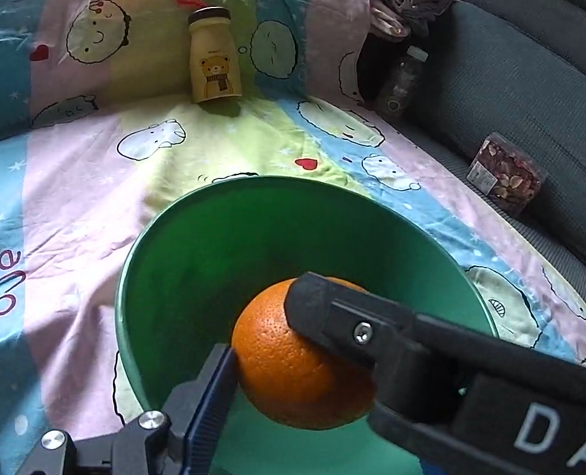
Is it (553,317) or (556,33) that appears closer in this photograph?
(553,317)

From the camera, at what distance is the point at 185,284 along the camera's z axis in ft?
0.64

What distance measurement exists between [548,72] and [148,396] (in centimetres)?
81.0

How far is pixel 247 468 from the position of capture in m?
0.14

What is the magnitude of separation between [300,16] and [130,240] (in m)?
0.52

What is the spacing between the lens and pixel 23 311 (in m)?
0.18

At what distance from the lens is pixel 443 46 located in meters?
0.62

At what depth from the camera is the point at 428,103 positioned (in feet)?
2.09

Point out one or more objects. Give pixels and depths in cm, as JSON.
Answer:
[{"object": "orange", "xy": [297, 364], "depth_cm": 9.9}, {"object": "snack packet", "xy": [507, 174], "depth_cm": 50.1}, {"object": "yellow bear bottle", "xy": [214, 56], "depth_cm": 42.3}, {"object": "green bowl", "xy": [181, 278], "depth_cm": 19.3}]

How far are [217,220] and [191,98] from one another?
33.0cm

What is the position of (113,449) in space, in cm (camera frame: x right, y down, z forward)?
(-4.2, 4.7, 6.2)

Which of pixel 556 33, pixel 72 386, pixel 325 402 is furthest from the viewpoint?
pixel 556 33

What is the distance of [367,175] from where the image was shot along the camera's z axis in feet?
1.43

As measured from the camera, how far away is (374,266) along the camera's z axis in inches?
9.82

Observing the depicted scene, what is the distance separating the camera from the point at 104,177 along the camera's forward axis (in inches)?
12.12

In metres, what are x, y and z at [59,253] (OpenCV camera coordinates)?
(-0.181, 0.008, 0.230)

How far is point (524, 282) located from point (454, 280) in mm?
234

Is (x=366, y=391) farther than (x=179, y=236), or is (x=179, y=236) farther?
(x=179, y=236)
